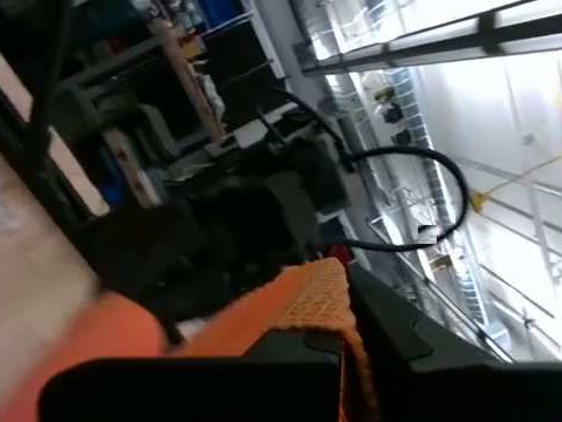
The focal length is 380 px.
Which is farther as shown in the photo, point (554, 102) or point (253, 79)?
point (253, 79)

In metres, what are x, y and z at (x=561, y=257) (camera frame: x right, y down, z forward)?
(2.556, 0.421, 3.254)

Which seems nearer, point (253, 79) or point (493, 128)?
point (493, 128)

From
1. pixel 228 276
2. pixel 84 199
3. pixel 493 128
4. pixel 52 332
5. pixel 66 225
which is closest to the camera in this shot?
pixel 228 276

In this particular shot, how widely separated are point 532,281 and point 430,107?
2125mm

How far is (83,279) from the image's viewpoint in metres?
0.565

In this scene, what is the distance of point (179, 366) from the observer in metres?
0.035

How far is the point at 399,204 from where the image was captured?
506.7cm

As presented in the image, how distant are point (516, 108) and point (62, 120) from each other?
10.662ft

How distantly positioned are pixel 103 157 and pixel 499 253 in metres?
4.636

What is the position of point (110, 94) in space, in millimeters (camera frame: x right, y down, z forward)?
(-1219, -838, 2813)

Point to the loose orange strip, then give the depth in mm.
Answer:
[317,292], 83 mm

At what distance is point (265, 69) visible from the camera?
3.889 metres

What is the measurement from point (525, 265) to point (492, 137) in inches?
55.74

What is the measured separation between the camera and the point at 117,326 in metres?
0.162

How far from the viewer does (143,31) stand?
2.249 metres

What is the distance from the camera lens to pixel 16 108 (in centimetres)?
59.7

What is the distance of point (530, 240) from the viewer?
11.533ft
